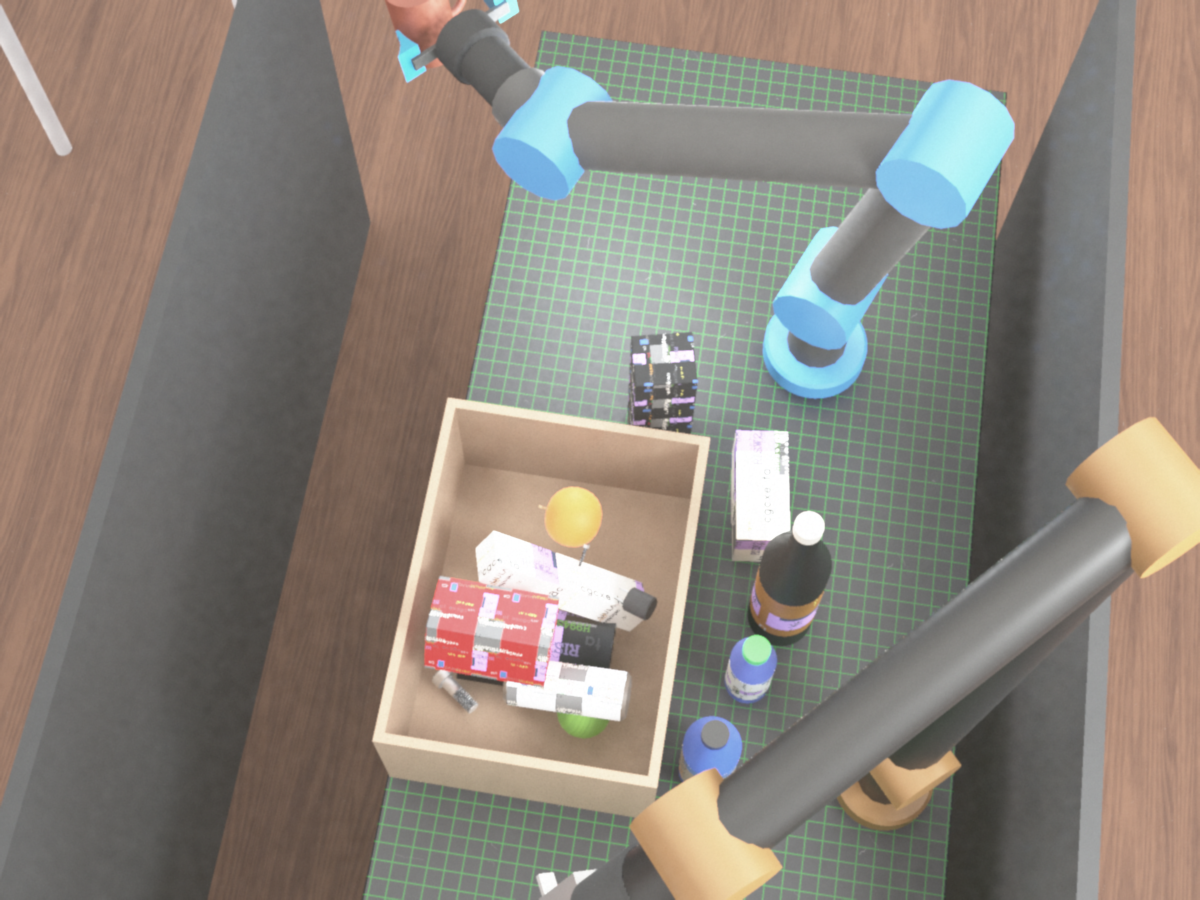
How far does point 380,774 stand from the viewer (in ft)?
8.447

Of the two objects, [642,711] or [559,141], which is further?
[642,711]

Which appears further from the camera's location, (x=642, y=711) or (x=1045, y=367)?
(x=1045, y=367)

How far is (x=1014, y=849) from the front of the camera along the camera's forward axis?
1.915 meters

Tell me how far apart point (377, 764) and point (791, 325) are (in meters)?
1.002

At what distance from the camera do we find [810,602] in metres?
1.878

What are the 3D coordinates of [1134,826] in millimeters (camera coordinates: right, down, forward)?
(790, 557, 2550)

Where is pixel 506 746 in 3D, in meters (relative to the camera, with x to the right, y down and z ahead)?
(-0.107, 0.338, 1.966)

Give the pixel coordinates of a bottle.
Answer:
(750,669)

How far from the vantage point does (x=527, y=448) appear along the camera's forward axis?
2.024 m

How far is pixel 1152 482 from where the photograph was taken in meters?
1.263

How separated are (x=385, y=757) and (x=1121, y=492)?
2.969 ft

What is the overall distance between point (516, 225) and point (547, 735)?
674mm

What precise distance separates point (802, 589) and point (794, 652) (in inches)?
7.74

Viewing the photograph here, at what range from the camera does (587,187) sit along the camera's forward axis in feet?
7.415

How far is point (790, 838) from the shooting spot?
193.0 cm

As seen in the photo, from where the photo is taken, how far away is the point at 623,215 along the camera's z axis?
2.244 meters

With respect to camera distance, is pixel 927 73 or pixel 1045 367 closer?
pixel 1045 367
